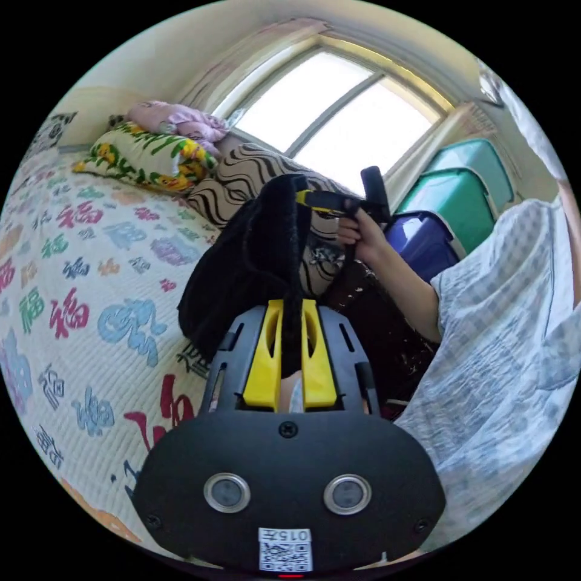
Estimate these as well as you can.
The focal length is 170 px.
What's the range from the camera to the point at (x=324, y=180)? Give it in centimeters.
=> 102.5
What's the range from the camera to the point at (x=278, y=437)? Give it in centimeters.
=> 4.4
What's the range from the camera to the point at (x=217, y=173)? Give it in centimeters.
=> 106.4
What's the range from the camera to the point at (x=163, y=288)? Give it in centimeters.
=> 49.5
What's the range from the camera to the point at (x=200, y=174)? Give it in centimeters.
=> 108.9
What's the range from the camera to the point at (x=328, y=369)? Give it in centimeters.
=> 7.5
